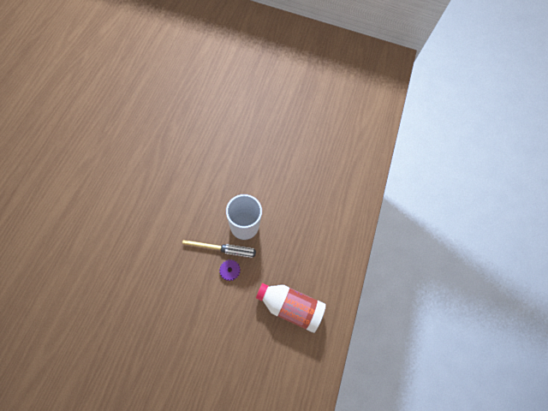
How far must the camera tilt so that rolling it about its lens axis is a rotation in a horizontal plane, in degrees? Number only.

22

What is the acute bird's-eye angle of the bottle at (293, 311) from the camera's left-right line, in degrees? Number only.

24

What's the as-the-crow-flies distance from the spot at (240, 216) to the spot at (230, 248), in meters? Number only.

0.08

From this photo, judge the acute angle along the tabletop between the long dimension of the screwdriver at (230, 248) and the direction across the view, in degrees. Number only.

8

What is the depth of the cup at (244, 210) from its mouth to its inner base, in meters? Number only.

0.09

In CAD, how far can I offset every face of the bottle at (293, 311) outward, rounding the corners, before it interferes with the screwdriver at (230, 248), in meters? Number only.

0.06

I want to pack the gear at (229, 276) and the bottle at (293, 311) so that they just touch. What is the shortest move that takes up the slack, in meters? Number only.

0.05

